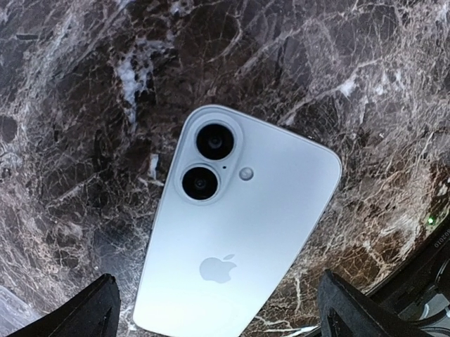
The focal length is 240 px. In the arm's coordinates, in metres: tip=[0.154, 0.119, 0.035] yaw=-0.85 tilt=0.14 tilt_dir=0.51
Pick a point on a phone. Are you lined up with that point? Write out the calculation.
Phone: pixel (250, 186)
Where the gripper would land: (218, 263)
Offset right in the picture ≈ 0.013 m
Offset up in the picture ≈ 0.042 m
Picture right, in the arm's axes = (cos(yaw), sin(yaw)) = (cos(-0.85), sin(-0.85)) = (0.660, -0.751)
Picture up, in the arm's axes = (-sin(yaw), cos(yaw)) = (0.751, 0.660)
Move = offset right × picture right + offset up × picture up = 0.013 × (0.660, -0.751) + 0.042 × (0.751, 0.660) = (0.040, 0.018) m
Goal = tip + move = (0.154, 0.119) + (0.040, 0.018) = (0.194, 0.137) m
Length of the move = √(0.040² + 0.018²) = 0.044 m
Lined up (within 0.02 m)? 0.044 ≥ 0.02, so no
